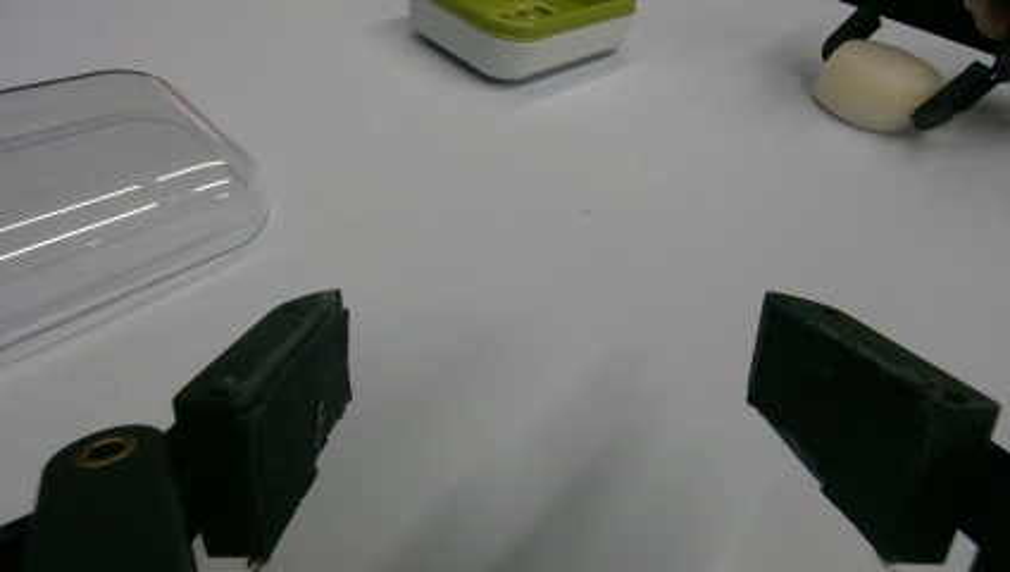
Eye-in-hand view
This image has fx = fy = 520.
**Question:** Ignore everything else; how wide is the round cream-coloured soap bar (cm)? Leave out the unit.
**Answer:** 6.0

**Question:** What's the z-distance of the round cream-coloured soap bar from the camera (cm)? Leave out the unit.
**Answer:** 32.3

